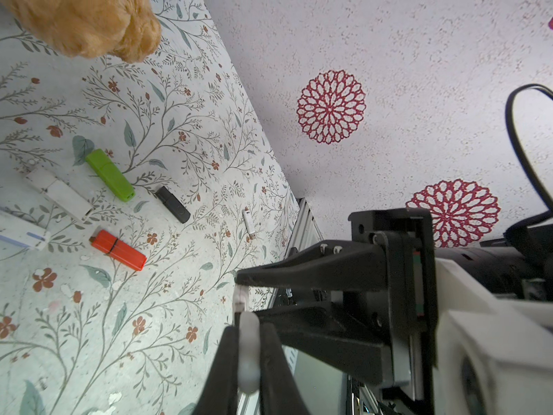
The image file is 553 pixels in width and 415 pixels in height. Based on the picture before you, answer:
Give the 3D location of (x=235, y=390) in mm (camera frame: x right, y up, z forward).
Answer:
(-11, -47, 63)

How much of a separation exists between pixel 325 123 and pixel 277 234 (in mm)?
331

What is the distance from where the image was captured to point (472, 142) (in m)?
0.621

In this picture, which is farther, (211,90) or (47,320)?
(211,90)

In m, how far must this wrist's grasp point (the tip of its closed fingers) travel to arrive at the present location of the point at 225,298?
0.285

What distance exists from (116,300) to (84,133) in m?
0.173

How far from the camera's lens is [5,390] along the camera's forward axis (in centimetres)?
14.9

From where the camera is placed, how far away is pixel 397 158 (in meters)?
0.675

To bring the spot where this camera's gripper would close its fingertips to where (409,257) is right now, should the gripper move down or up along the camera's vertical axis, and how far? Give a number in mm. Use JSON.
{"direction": "up", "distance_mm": 25}

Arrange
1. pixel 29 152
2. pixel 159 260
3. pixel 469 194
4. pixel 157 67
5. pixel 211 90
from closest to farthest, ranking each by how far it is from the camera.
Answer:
1. pixel 29 152
2. pixel 159 260
3. pixel 157 67
4. pixel 211 90
5. pixel 469 194

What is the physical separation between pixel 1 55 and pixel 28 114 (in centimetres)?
5.3

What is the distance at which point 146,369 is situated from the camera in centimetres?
23.4

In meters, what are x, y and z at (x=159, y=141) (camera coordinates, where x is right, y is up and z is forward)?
(-0.172, 0.090, 0.324)

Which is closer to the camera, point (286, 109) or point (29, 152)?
point (29, 152)

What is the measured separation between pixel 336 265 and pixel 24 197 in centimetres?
26.0

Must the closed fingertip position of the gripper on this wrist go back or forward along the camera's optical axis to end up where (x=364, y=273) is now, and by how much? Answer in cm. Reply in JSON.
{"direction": "forward", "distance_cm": 3.2}

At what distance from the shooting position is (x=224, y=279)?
366 mm

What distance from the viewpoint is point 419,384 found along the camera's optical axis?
0.124 meters

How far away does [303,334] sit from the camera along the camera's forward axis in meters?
0.132

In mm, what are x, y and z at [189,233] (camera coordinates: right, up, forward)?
(-129, -35, 330)

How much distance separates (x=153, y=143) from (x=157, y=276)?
0.564 feet

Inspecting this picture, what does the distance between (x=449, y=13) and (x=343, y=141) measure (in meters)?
0.309

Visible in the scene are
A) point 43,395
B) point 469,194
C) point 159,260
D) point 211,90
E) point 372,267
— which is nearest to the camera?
point 372,267

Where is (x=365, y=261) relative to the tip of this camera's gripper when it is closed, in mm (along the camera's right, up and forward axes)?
(55, 23, 32)

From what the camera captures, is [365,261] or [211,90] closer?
[365,261]

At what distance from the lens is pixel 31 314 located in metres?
0.169

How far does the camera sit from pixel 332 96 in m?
0.629
